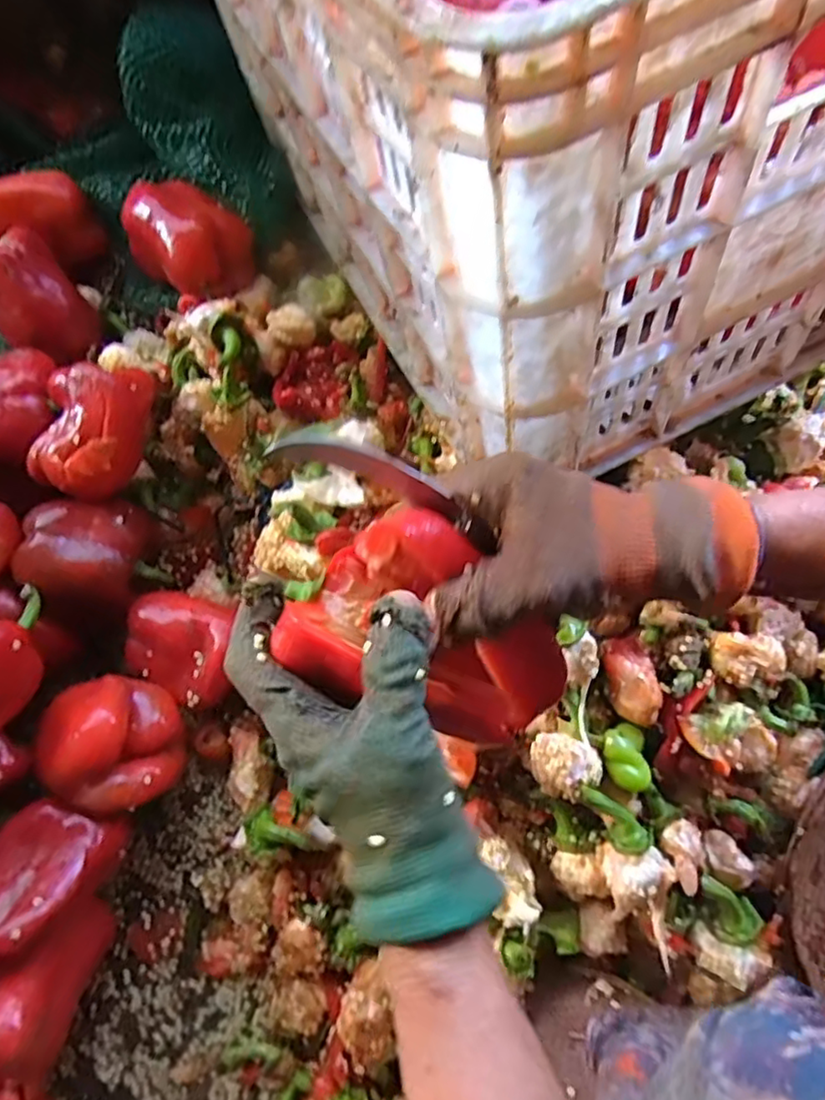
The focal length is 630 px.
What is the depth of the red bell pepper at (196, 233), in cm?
49.6
